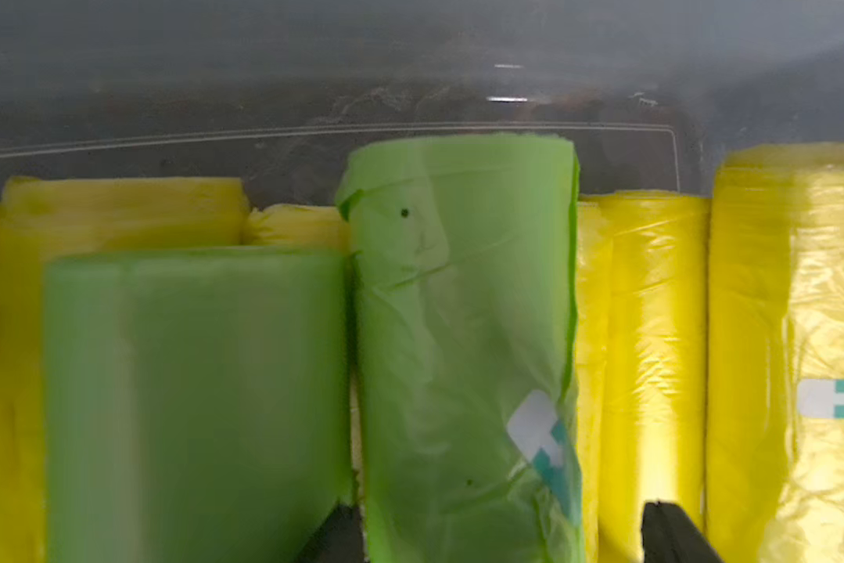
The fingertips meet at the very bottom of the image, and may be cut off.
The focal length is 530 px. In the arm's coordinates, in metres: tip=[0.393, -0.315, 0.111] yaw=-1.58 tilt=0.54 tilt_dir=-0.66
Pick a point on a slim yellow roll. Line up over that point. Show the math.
Slim yellow roll: pixel (651, 357)
Where the gripper would land: (496, 540)
Gap right in the picture: about 0.069 m
Gap up in the picture: about 0.015 m
Picture right, in the arm's axes = (cos(yaw), sin(yaw)) = (cos(-1.58), sin(-1.58)) = (-0.009, -1.000)
Picture up, in the arm's axes = (-sin(yaw), cos(yaw)) = (1.000, -0.009)
Move = gap right * picture right + gap up * picture up = 0.069 * (-0.009, -1.000) + 0.015 * (1.000, -0.009) = (0.014, -0.069) m
Target = tip + move = (0.393, -0.315) + (0.014, -0.069) = (0.407, -0.384) m
Length of the move = sqrt(0.014^2 + (-0.069)^2) = 0.070 m
Lined up to begin with (within 0.02 m)? 0.070 >= 0.02, so no
